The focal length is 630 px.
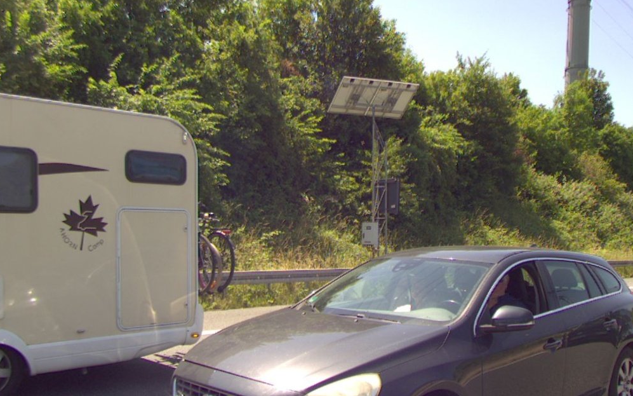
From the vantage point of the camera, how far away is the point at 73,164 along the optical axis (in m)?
6.02

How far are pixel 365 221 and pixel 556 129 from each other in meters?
30.9

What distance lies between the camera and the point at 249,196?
21.9 m

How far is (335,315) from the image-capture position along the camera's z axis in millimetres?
4151

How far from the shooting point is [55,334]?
19.0ft

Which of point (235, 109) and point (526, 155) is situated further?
point (526, 155)

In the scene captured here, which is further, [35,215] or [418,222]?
[418,222]

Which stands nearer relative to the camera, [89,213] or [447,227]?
[89,213]

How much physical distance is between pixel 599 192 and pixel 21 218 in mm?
42242

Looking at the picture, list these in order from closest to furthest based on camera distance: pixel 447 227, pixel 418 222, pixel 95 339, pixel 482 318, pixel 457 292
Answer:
pixel 482 318
pixel 457 292
pixel 95 339
pixel 418 222
pixel 447 227

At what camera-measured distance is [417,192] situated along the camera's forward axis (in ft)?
89.3

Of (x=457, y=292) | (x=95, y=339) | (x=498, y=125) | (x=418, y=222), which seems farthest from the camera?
(x=498, y=125)

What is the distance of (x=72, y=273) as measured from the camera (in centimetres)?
597

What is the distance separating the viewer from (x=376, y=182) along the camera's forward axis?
2129 centimetres

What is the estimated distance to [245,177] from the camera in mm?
23039

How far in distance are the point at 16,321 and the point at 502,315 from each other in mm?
4228

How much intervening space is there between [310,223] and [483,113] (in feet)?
53.4

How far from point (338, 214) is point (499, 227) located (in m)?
10.3

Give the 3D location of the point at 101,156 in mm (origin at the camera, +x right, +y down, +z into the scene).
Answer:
(-2130, -395, 6216)

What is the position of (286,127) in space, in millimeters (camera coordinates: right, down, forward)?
(-1207, -2645, 24999)

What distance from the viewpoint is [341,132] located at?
27.9 meters

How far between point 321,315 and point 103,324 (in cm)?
295

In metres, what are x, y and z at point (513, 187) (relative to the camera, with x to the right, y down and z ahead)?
(12.18, -0.60, 39.40)
